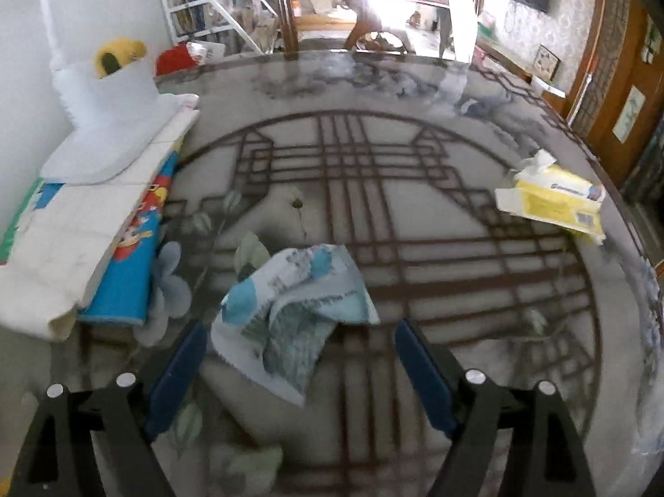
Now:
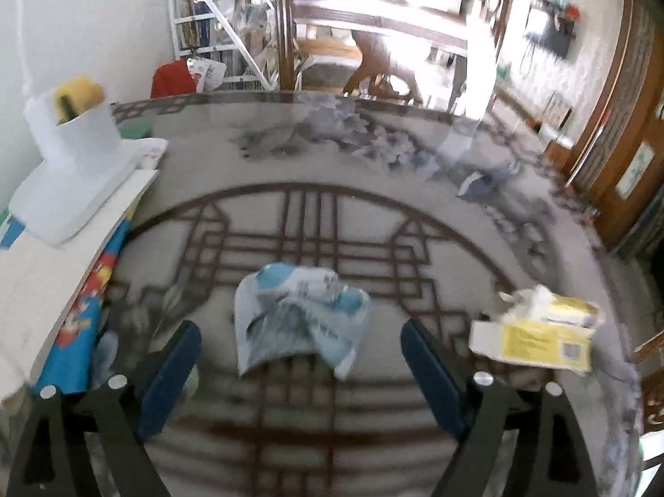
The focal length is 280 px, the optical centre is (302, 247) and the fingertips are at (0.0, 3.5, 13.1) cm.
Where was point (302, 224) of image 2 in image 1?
[337, 135]
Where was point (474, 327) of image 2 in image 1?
[497, 192]
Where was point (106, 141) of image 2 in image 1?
[145, 95]
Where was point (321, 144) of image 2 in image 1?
[336, 84]
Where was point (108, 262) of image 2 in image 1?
[164, 182]
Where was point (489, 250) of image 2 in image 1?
[495, 150]
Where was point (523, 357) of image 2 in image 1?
[542, 215]
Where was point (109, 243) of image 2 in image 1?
[162, 169]
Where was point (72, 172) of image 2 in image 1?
[112, 124]
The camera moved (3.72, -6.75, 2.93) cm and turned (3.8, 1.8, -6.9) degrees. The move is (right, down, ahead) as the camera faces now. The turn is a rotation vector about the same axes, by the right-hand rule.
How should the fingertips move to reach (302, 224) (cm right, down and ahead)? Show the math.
Same point in image 1: (337, 135)
Lens distortion: too large to triangulate
Depth by eye ≈ 23.2 cm
Right of the camera = (x - centre x) * depth / focal length = (302 - 302) * 23.2 / 280 = 0.0 cm
Down from the camera = (y - centre y) * depth / focal length = (224 - 247) * 23.2 / 280 = -1.9 cm
From the fingertips = (right, down, depth) - fingertips = (0.0, -1.9, 23.2) - (0.0, 3.5, 13.1) = (0.0, -5.4, 10.1) cm
Between the fingers? no
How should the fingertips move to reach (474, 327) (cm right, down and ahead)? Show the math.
Same point in image 1: (497, 192)
Lens distortion: too large to triangulate
Depth by eye ≈ 15.7 cm
Right of the camera ≈ 11.6 cm
Down from the camera ≈ 5.4 cm
From the fingertips = (right, down, depth) - fingertips = (11.6, 5.4, 15.7) - (0.0, 3.5, 13.1) = (11.6, 1.9, 2.6) cm
Between the fingers? no
